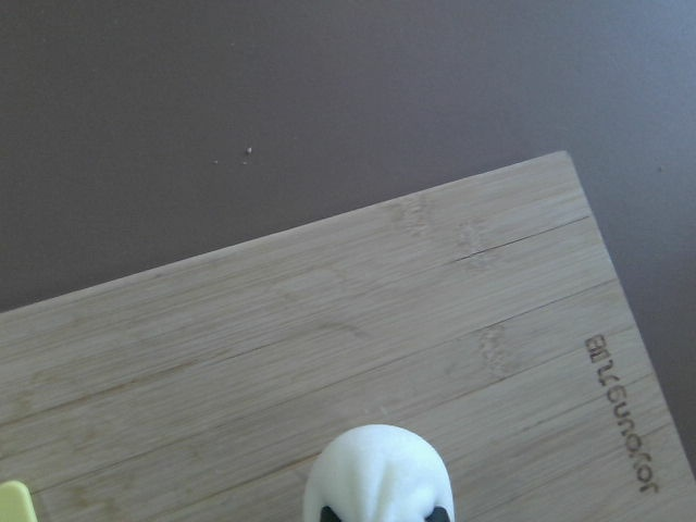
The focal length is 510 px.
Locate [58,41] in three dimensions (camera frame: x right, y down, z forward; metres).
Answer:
(-0.124, -0.095, 0.215)

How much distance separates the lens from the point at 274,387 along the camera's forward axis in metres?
0.191

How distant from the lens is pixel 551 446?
208 mm

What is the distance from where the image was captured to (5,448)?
0.170m

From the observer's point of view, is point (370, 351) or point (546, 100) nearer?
point (370, 351)

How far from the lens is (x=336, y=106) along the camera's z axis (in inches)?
9.30

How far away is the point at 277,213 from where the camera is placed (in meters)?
0.221

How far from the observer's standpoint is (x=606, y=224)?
256 millimetres

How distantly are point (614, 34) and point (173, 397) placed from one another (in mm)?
292

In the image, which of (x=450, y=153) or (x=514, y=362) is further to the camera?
(x=450, y=153)

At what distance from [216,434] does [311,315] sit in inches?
2.18

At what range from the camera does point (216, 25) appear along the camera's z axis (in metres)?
0.231

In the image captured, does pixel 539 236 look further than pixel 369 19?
No

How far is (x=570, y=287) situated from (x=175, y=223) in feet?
0.569

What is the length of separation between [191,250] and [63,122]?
0.075m

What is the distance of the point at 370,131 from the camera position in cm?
23.8

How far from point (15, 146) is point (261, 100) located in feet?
0.335

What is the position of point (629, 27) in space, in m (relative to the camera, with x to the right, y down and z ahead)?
(0.158, -0.133, 0.283)

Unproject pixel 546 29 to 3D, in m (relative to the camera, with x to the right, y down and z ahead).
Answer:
(0.106, -0.125, 0.270)

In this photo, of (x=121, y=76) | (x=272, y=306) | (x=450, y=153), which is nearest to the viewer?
(x=272, y=306)

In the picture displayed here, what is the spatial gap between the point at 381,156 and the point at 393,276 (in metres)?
0.062

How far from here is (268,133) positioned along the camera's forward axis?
227 mm

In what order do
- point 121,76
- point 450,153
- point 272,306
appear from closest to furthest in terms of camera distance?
point 272,306 → point 121,76 → point 450,153
